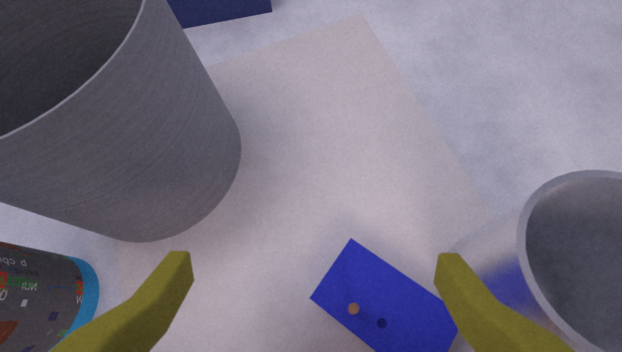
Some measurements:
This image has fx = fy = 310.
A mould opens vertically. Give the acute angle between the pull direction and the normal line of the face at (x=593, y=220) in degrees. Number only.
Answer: 90
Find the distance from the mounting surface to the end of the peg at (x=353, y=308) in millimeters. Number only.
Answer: 37
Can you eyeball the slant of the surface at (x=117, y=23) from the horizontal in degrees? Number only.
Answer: 90
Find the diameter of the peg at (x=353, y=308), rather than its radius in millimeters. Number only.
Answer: 5
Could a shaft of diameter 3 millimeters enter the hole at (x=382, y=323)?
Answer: Yes
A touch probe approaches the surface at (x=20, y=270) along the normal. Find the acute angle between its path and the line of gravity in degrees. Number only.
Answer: 90
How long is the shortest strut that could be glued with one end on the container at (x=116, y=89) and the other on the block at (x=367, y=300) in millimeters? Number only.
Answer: 98
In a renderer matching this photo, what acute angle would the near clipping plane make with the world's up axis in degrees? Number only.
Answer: 65
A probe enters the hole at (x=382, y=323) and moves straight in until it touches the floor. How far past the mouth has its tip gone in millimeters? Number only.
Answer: 4
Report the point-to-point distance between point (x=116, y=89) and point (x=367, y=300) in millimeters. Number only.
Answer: 162
